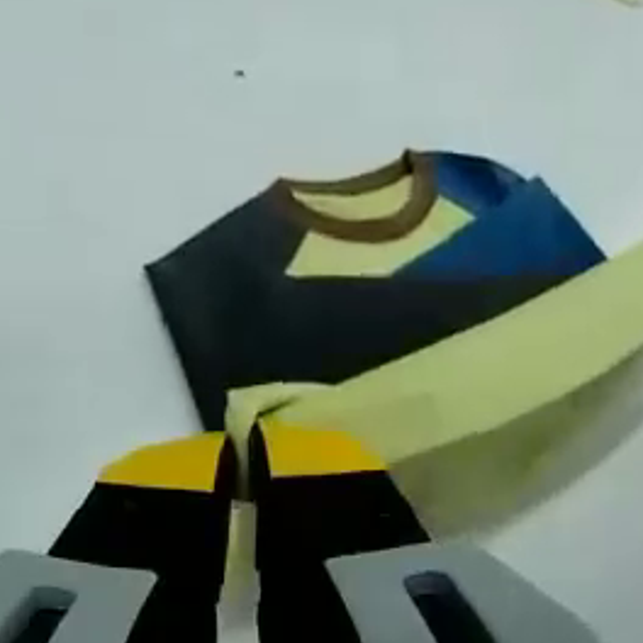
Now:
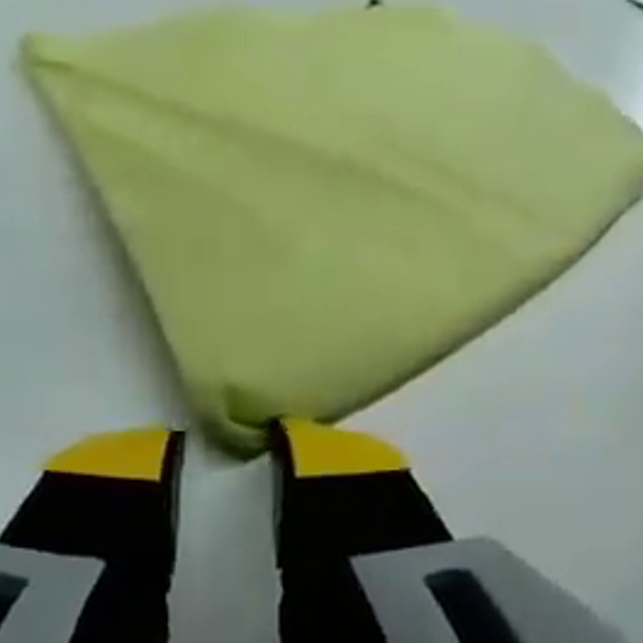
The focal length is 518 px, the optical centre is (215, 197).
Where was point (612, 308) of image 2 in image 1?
hidden
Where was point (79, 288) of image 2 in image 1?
[131, 400]
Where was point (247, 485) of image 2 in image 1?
hidden
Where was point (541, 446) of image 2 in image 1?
hidden
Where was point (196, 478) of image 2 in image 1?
hidden
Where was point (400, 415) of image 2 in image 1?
hidden
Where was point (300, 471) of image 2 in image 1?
on the gripper
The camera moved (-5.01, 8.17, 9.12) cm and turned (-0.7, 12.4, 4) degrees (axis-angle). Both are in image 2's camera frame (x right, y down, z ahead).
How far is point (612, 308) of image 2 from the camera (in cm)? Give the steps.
Same point in image 1: hidden, so can't triangulate
Depth ≈ 17.7 cm
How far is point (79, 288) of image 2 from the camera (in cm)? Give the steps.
Same point in image 1: (131, 400)
Lens distortion: too large to triangulate
Depth ≈ 15.3 cm
